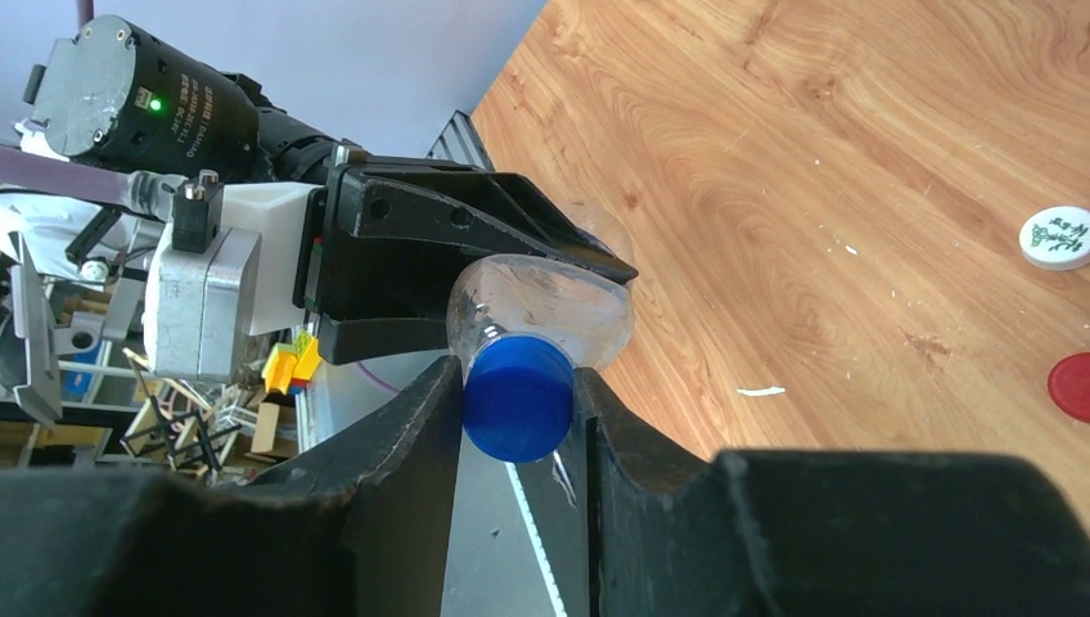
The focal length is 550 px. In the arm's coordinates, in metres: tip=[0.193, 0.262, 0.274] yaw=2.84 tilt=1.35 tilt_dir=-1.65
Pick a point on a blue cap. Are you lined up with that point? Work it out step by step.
Blue cap: at (516, 401)
Where the gripper would land if it went straight down: (517, 372)
Offset right in the image ≈ 0.010 m
Offset up in the image ≈ -0.012 m
Image right, in the arm's axes = (cos(yaw), sin(yaw)) = (cos(2.84), sin(2.84)) = (-0.955, 0.297)
Image up, in the arm's axes = (-sin(yaw), cos(yaw)) = (-0.297, -0.955)
Move = offset right × image right + offset up × image up = 0.010 × (-0.955, 0.297) + (-0.012) × (-0.297, -0.955) = (-0.006, 0.014) m
Goal = tip + move = (0.193, 0.262) + (-0.006, 0.014) = (0.187, 0.276) m
Distance to move = √((-0.006)² + 0.014²) = 0.015 m
Lined up (within 0.02 m)? 0.015 < 0.02, so yes
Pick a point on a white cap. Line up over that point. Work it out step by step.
White cap: at (1054, 238)
Where the gripper would land if it went straight down: (517, 372)
Offset right in the image ≈ 0.114 m
Offset up in the image ≈ 0.089 m
Image right, in the arm's axes = (cos(yaw), sin(yaw)) = (cos(2.84), sin(2.84)) = (-0.955, 0.297)
Image up, in the arm's axes = (-sin(yaw), cos(yaw)) = (-0.297, -0.955)
Move = offset right × image right + offset up × image up = 0.114 × (-0.955, 0.297) + 0.089 × (-0.297, -0.955) = (-0.135, -0.051) m
Goal = tip + move = (0.193, 0.262) + (-0.135, -0.051) = (0.058, 0.211) m
Distance to move = √((-0.135)² + (-0.051)²) = 0.144 m
Lined up already (within 0.02 m)? 0.144 ≥ 0.02, so no
